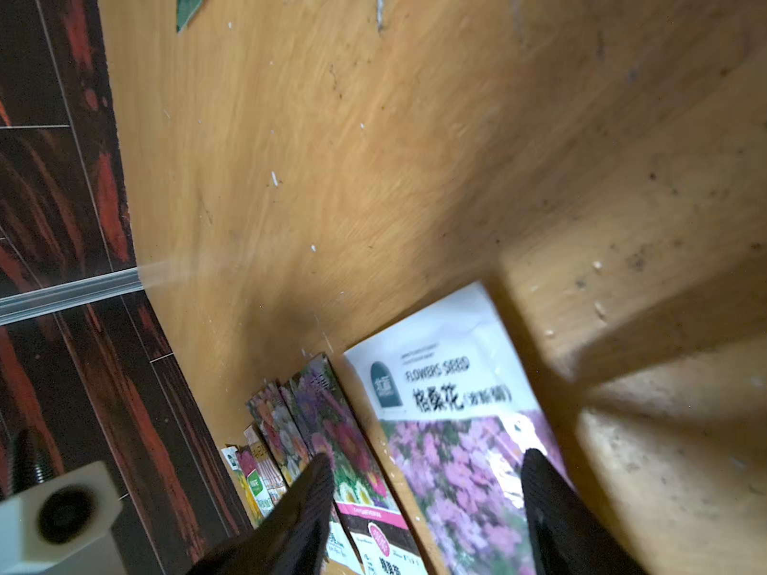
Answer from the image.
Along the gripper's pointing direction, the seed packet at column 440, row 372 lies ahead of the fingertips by 4 centimetres.
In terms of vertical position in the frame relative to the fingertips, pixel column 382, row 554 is further down.
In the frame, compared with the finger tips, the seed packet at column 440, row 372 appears higher.
